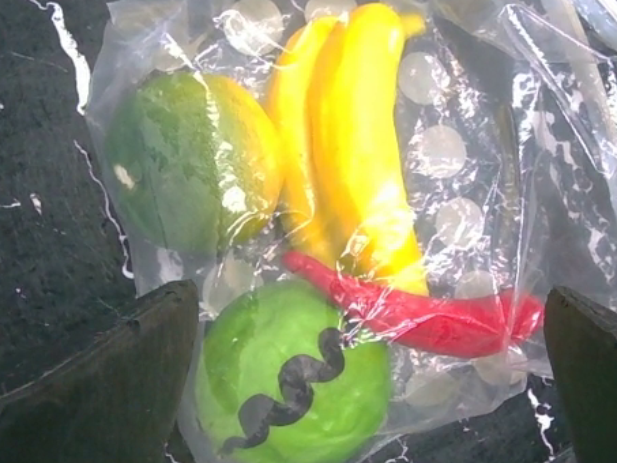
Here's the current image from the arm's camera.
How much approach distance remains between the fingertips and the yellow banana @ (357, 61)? Approx. 5.0 in.
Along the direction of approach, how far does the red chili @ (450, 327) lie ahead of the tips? Approx. 1.6 in.
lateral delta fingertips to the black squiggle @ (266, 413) 1.5 in to the left.
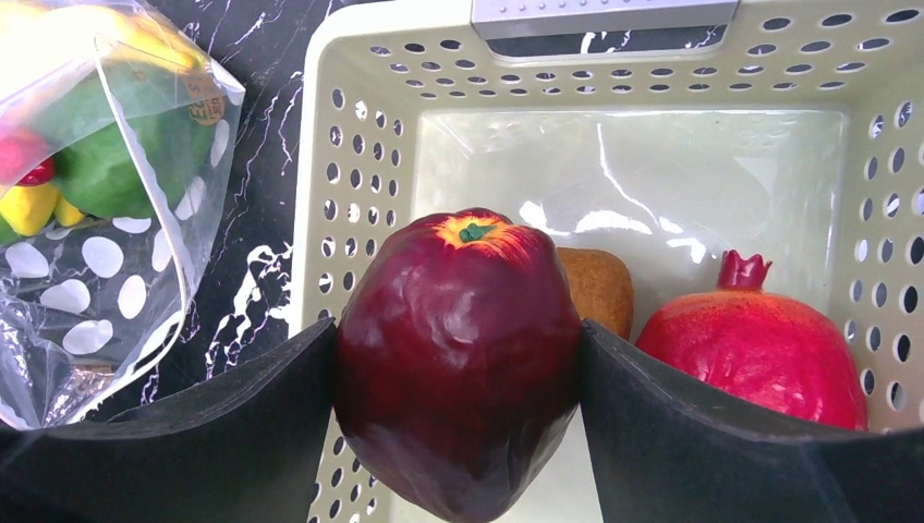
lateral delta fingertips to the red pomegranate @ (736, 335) 3.6 in to the right.
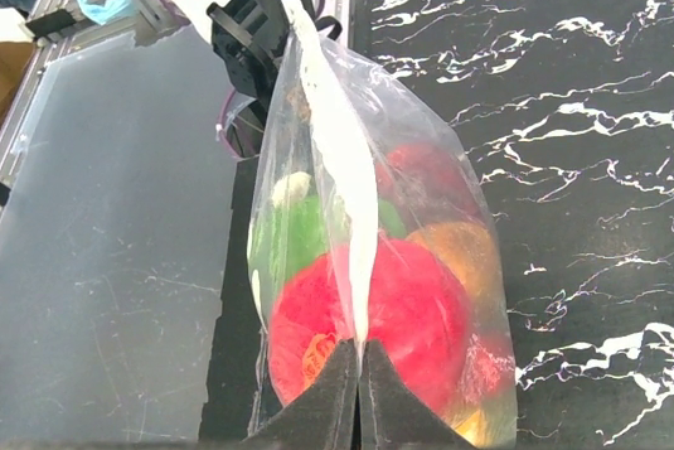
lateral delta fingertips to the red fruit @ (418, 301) 1.0 in to the right.
